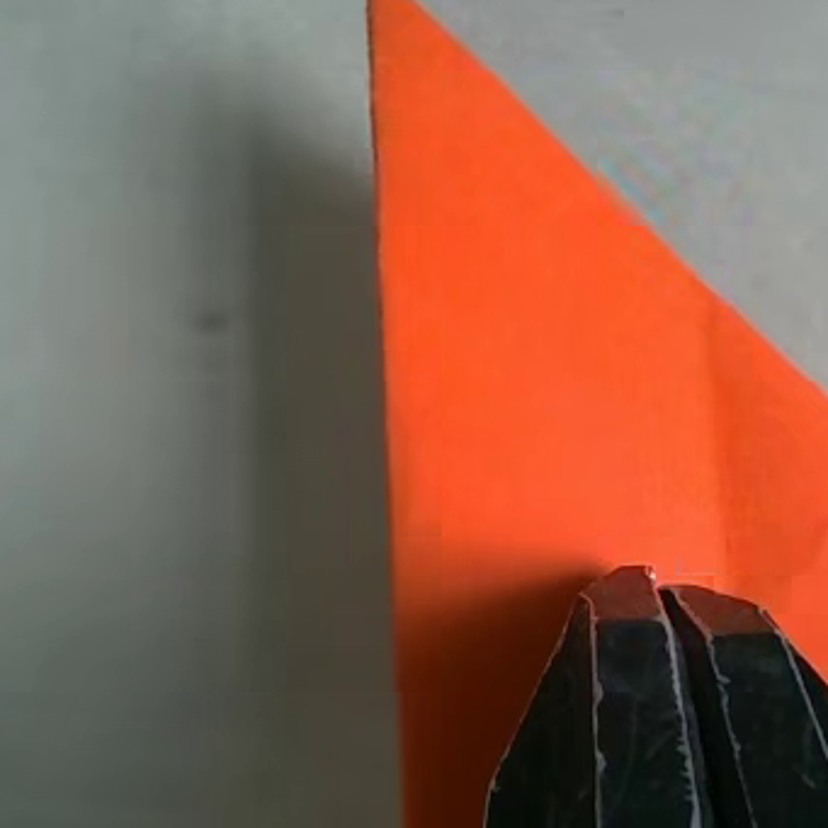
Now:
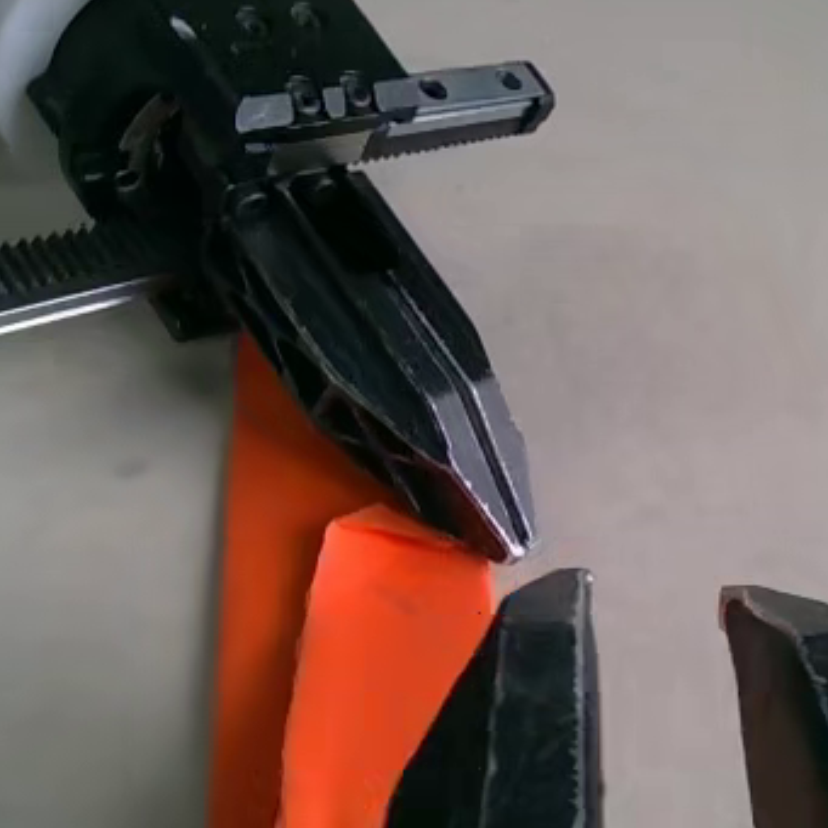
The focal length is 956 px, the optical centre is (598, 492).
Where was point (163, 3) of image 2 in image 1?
out of view
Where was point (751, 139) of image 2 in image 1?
out of view
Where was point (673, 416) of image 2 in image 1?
out of view
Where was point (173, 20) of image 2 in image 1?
out of view
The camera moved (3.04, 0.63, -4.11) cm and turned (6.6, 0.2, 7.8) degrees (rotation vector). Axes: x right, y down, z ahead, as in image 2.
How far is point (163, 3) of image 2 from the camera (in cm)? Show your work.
Same point in image 1: out of view, so can't triangulate
Depth by eye ≈ 14.7 cm
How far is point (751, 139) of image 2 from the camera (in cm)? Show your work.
Same point in image 1: out of view, so can't triangulate
Depth by eye ≈ 28.5 cm
